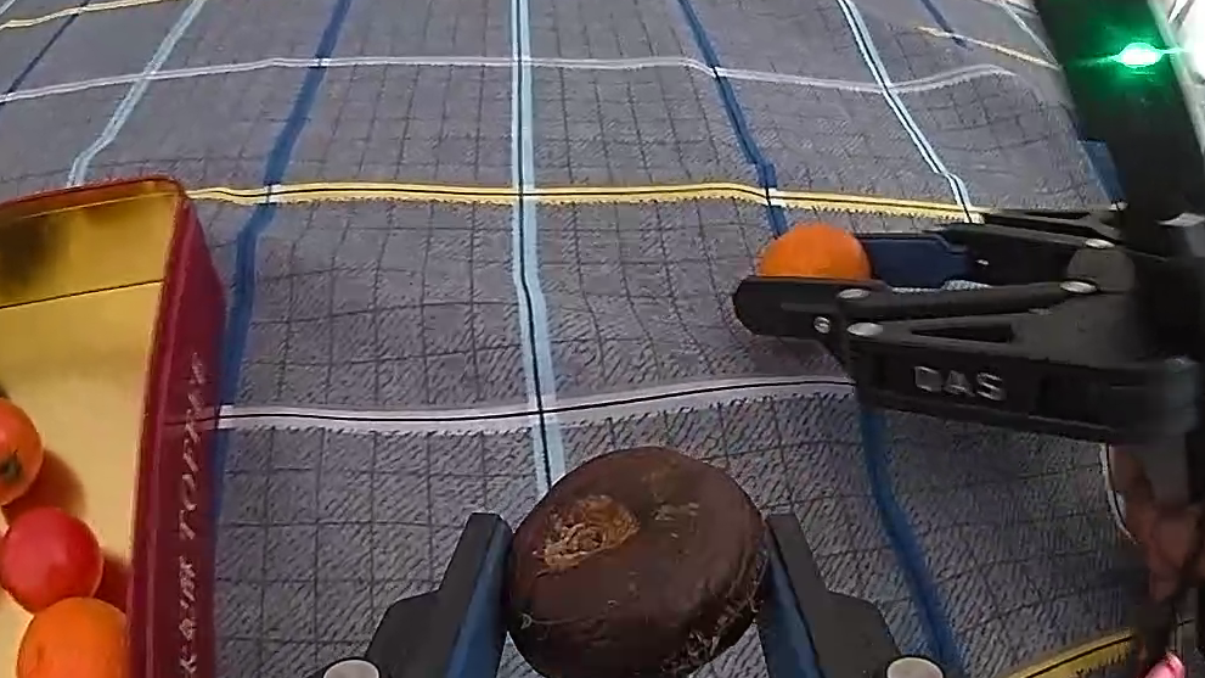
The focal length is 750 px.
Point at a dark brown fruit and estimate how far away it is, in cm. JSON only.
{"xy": [636, 569], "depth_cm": 9.8}
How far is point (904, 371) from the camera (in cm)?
16.8
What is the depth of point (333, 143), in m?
0.30
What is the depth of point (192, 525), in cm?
16.6
